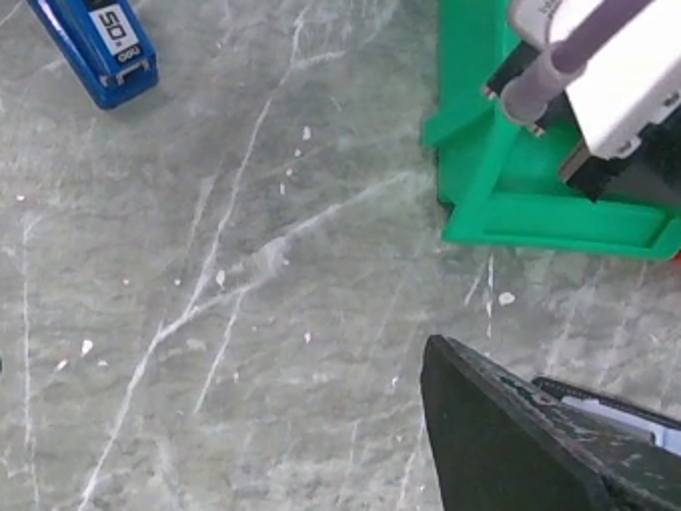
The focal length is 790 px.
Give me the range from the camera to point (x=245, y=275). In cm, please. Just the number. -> 36.1
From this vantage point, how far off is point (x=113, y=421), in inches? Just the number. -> 13.0
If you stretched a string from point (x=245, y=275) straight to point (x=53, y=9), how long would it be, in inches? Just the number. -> 5.9
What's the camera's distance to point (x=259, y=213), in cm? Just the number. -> 36.8
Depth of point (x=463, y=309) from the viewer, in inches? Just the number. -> 15.6
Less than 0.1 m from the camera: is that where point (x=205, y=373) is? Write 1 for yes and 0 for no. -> 0
